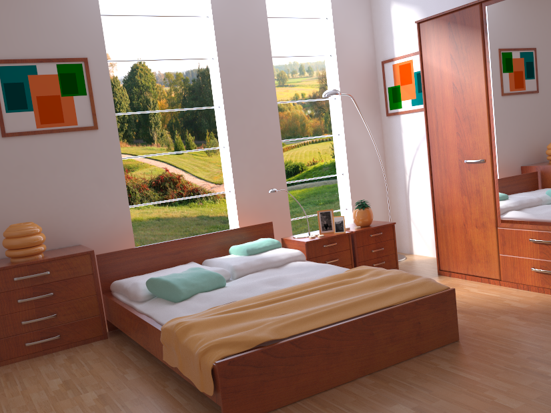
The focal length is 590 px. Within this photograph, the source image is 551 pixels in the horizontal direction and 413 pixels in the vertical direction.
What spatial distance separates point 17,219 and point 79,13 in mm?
1539

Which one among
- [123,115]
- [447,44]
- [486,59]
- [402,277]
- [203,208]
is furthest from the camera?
[203,208]

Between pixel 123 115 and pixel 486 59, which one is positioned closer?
pixel 486 59

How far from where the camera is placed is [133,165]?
6661 millimetres

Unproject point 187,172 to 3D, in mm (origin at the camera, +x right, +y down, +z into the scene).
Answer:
(-1021, -396, 6945)

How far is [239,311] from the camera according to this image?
3.13 metres

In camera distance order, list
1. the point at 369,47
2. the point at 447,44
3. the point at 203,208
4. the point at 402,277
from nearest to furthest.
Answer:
the point at 402,277
the point at 447,44
the point at 369,47
the point at 203,208

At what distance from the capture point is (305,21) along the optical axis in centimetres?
722

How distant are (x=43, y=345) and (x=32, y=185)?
1.12 meters

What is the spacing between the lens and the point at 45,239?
13.1 ft

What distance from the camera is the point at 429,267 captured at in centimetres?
502

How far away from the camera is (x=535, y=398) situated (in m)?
2.44

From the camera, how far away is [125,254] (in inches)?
169

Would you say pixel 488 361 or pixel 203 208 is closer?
pixel 488 361

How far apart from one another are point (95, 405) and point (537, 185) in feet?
9.70

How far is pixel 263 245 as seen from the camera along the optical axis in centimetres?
445

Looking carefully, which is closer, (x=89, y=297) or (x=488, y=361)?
(x=488, y=361)

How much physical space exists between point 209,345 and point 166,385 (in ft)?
2.05

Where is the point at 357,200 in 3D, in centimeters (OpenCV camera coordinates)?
(78, -6, 561)

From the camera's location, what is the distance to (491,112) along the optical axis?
159 inches

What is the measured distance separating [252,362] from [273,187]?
2.72 m

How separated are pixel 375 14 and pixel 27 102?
10.5 feet

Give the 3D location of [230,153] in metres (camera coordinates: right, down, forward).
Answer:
(-0.37, -0.44, 4.94)
